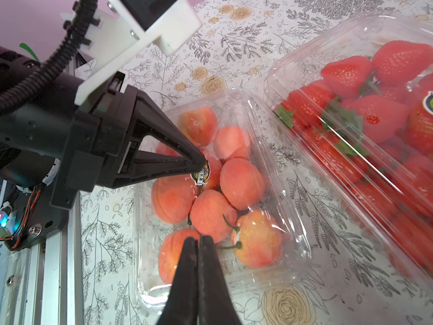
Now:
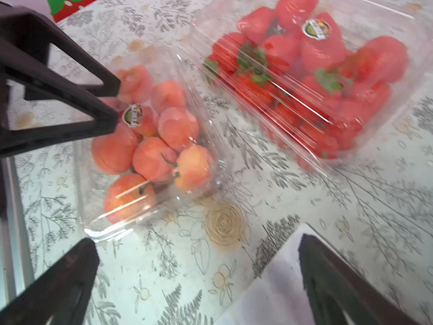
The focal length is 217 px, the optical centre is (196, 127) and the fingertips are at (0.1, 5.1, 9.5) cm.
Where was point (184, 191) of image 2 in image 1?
[245, 266]
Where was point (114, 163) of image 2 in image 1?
[173, 215]
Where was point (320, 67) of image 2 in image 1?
out of view
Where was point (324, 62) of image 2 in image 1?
out of view
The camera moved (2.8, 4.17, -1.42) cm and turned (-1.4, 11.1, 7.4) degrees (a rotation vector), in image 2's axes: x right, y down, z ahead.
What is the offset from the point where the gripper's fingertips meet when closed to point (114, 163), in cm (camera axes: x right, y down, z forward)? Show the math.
Match in image 1: (173, 215)
Lens distortion: small
Without the rotation = (173, 215) rotated by (1.4, -11.1, -7.4) degrees = (141, 217)
Disparity in y = 217 − 163 = 54 px
Pixels from centre = 217 − 127 = 90 px
Depth = (focal length × move down − pixels from centre × move ahead) / disparity = (217 × 4.17 − 90 × (-1.42)) / 54 = (904.89 − (-127.8)) / 54 = 1032.69 / 54 = 19.1 cm
Right of the camera ≈ -7.3 cm
Down from the camera ≈ 2.9 cm
Offset = (right, down, depth) − fingertips = (-7.3, 2.9, 19.1) − (0.1, 5.1, 9.5) = (-7.4, -2.2, 9.6) cm
Would closing now pinch that exact spot? no
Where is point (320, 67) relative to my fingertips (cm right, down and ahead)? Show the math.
Match in image 1: out of view, so can't triangulate
Depth by eye ≈ 19.7 cm
Right of the camera ≈ 11.3 cm
Down from the camera ≈ -5.1 cm
Offset = (right, down, depth) − fingertips = (11.3, -5.1, 19.7) − (0.1, 5.1, 9.5) = (11.2, -10.2, 10.2) cm
Would closing now pinch that exact spot? no
